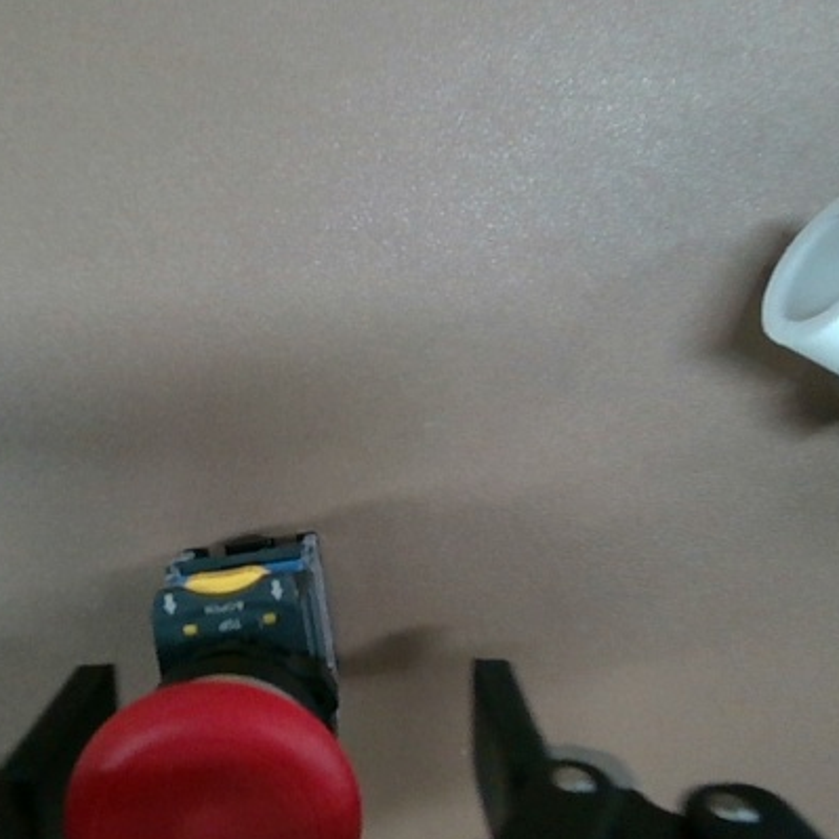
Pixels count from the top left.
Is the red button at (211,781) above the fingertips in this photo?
No.
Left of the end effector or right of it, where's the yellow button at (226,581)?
Left.
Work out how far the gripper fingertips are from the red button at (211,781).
0.061 meters.
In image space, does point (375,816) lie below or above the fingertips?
Below.
